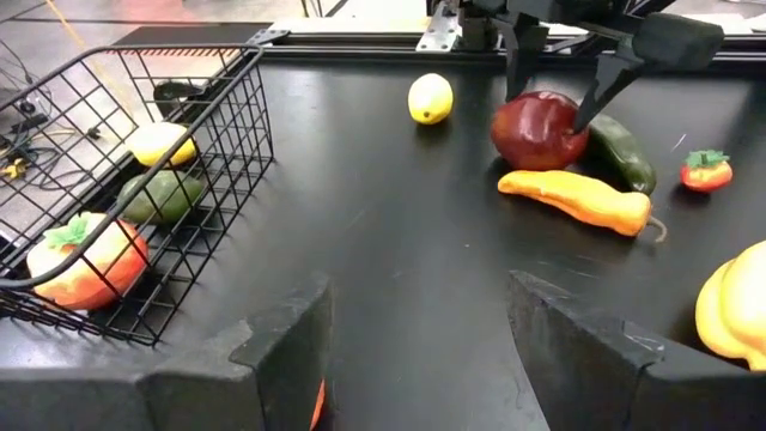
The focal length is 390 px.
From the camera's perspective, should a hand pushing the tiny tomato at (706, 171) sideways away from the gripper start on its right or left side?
left
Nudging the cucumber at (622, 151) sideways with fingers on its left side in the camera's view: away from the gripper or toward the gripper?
away from the gripper
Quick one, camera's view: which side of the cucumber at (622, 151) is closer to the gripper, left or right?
left
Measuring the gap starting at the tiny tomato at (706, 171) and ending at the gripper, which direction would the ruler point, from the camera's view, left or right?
left
